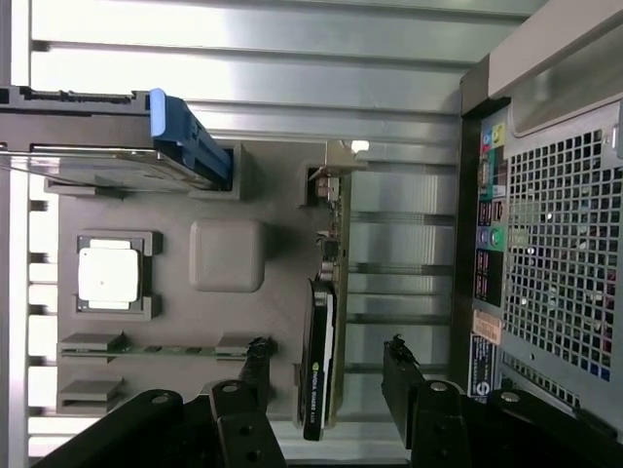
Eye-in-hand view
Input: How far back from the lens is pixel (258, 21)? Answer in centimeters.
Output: It's roughly 29.1 centimeters from the lens.
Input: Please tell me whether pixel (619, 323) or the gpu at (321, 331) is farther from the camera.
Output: I think the gpu at (321, 331).
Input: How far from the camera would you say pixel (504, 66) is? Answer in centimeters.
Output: 22.6 centimeters.
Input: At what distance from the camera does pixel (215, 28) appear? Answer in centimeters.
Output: 29.0 centimeters from the camera.
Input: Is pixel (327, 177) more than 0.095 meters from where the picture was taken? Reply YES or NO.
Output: YES
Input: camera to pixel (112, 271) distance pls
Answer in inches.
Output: 10.7 inches, roughly.
